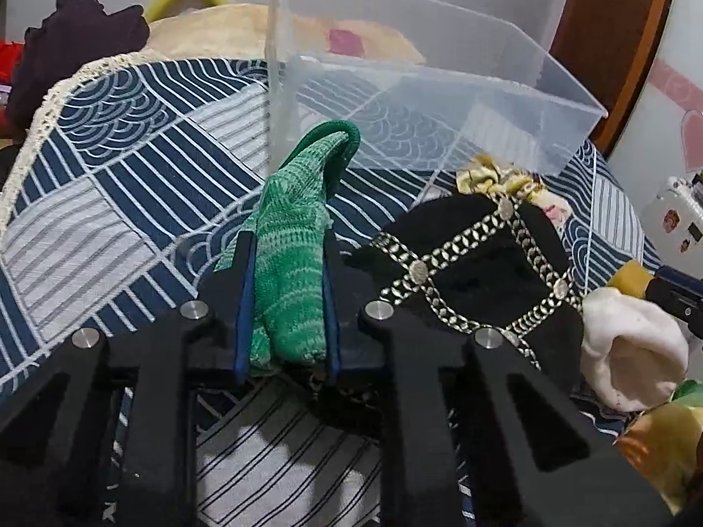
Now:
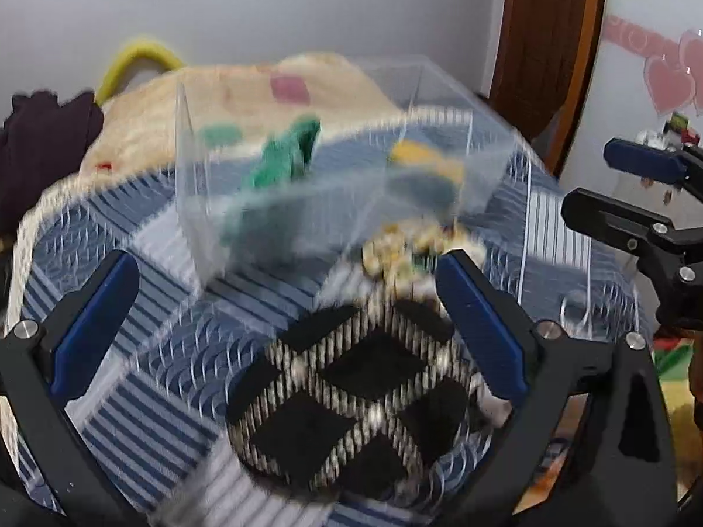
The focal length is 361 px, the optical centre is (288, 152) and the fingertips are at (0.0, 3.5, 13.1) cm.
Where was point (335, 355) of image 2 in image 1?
[459, 252]
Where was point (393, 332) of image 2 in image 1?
[519, 240]
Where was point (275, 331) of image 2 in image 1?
[368, 234]
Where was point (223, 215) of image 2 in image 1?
[329, 75]
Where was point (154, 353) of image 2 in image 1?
[198, 240]
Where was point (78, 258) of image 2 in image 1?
[116, 128]
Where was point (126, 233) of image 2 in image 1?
[184, 109]
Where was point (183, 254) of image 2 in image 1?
[251, 141]
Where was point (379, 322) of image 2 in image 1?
[508, 220]
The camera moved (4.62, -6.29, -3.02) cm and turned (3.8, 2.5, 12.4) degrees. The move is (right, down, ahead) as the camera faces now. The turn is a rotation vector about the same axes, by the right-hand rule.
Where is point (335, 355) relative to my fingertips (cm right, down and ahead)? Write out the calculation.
Same point in image 1: (459, 252)
Lens distortion: too large to triangulate
Depth ≈ 15.2 cm
Right of the camera ≈ 2.3 cm
Down from the camera ≈ 9.8 cm
From the fingertips = (right, down, depth) - fingertips = (2.3, 9.8, 15.2) - (0.0, 3.5, 13.1) = (2.3, 6.3, 2.1) cm
Between the fingers? no
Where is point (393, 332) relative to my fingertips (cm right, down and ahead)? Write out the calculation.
Same point in image 1: (519, 240)
Lens distortion: too large to triangulate
Depth ≈ 15.7 cm
Right of the camera ≈ 5.2 cm
Down from the camera ≈ 8.9 cm
From the fingertips = (right, down, depth) - fingertips = (5.2, 8.9, 15.7) - (0.0, 3.5, 13.1) = (5.2, 5.4, 2.6) cm
Between the fingers? no
